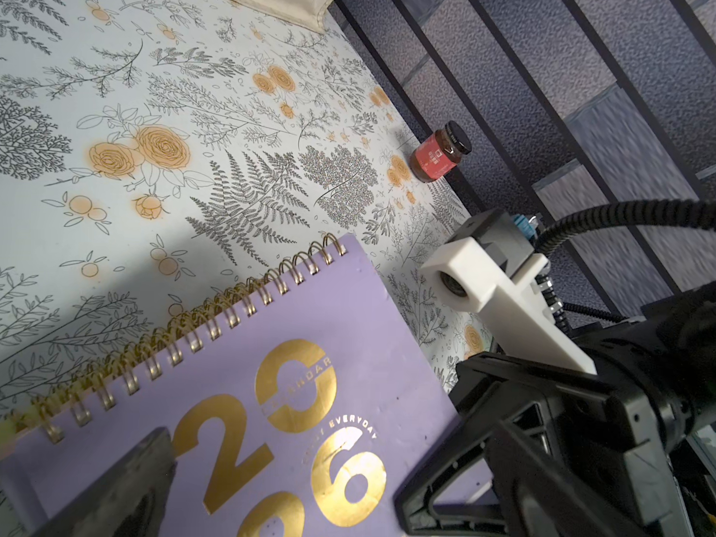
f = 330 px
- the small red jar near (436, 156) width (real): 5.8 centimetres
